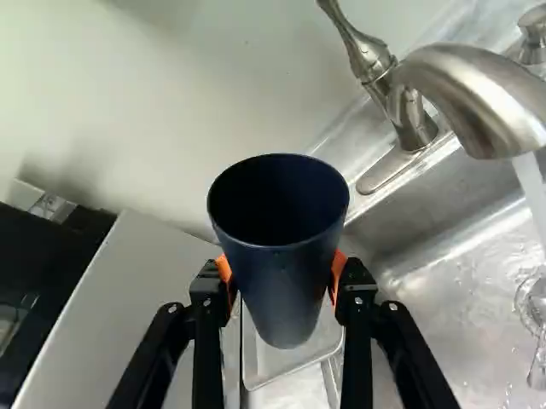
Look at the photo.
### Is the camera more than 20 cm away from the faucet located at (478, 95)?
No.

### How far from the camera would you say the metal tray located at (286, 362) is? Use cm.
34.1

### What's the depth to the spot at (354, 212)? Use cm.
39.5

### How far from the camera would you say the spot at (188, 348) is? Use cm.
34.6

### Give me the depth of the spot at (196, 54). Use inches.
12.6

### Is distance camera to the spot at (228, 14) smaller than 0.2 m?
No.

